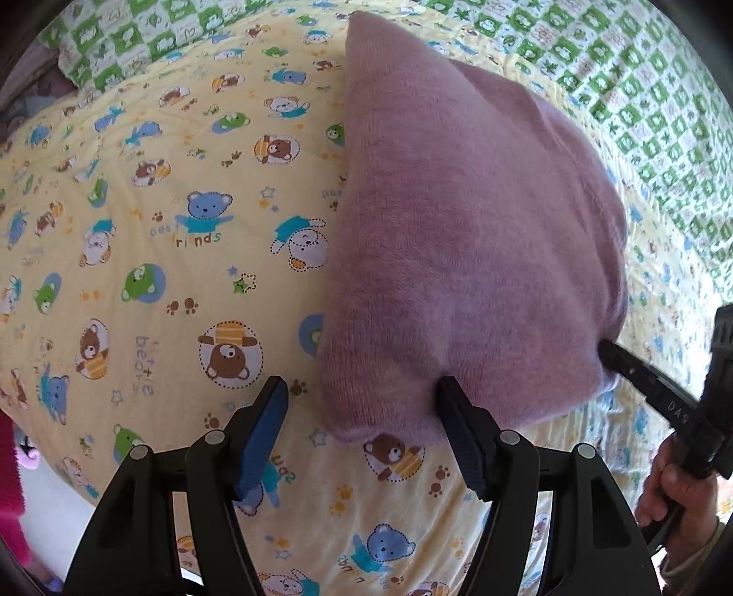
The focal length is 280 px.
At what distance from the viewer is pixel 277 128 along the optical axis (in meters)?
0.17

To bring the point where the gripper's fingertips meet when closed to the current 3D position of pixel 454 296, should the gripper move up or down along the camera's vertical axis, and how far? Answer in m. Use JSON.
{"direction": "up", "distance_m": 0.040}

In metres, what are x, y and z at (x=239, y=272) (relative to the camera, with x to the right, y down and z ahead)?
(-0.064, -0.019, 0.137)

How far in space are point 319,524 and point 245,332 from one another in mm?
103

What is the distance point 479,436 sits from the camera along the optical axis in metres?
0.07

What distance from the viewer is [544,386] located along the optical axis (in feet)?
0.39

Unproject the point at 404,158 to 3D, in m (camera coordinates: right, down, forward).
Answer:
(0.018, -0.062, 0.105)

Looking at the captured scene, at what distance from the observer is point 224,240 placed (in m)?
0.14

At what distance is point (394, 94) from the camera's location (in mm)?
110

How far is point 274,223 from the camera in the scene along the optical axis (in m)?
0.15

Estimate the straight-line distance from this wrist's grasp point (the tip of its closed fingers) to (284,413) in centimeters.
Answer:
4.0

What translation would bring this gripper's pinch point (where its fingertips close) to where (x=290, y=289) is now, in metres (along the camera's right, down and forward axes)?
(-0.036, -0.045, 0.011)

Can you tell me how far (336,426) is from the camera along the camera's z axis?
0.11 meters

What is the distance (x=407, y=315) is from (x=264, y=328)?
7.1 cm

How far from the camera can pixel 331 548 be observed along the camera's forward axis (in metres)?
0.11

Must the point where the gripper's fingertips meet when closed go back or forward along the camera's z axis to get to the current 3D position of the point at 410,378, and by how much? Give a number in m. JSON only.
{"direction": "back", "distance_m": 0.027}

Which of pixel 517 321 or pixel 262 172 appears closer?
pixel 517 321

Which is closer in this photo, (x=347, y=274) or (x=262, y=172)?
(x=347, y=274)

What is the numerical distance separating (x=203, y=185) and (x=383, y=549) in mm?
237

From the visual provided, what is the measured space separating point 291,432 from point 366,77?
0.613 ft

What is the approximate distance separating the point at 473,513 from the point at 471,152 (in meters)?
0.19

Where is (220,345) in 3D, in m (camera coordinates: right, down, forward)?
(-0.068, 0.018, 0.123)

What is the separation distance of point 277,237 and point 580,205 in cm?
20.0

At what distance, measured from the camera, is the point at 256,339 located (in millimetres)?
129
